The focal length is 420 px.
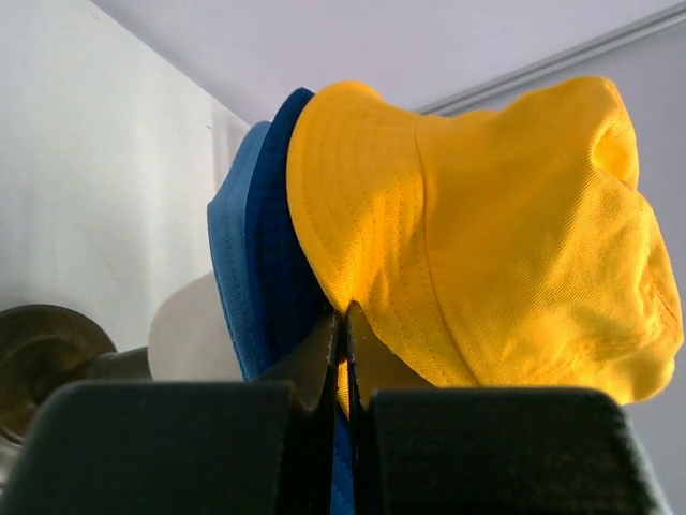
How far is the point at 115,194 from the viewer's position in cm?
51.4

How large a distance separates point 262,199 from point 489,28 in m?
0.785

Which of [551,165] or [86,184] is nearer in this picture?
[551,165]

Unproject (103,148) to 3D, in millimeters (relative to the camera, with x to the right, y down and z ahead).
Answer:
(-302, -139, 515)

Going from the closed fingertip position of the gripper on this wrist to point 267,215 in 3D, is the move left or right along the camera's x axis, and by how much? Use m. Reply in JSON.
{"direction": "left", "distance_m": 0.025}

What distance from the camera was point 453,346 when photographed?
0.146m

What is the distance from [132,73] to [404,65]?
485 mm

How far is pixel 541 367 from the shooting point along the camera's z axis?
5.94 inches

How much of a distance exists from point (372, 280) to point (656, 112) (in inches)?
35.65

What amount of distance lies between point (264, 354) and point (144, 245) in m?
0.471

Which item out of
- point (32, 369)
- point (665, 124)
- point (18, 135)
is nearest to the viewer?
point (32, 369)

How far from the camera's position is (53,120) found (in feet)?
1.516

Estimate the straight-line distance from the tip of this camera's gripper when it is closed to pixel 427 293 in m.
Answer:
0.031

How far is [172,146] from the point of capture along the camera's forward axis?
24.90 inches

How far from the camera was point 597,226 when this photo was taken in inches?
5.73

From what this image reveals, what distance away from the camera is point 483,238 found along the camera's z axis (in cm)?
15.3

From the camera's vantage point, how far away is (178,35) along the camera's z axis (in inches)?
25.76

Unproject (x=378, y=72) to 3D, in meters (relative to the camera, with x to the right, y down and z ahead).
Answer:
(0.063, -0.368, 0.816)

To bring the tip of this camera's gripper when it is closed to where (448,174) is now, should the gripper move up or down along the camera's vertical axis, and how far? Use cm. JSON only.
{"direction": "up", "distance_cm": 5.2}

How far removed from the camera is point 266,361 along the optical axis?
130 millimetres

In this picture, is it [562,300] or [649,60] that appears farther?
[649,60]

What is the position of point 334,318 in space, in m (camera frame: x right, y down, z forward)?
(-0.004, 0.018, 0.129)

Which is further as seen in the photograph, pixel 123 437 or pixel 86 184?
pixel 86 184

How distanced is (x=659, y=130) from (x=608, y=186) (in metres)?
0.832

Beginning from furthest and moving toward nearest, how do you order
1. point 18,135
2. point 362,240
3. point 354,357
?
point 18,135, point 362,240, point 354,357

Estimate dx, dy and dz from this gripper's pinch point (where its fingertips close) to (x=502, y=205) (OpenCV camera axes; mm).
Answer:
(59, -38, 5)

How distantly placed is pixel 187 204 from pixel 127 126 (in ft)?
0.431
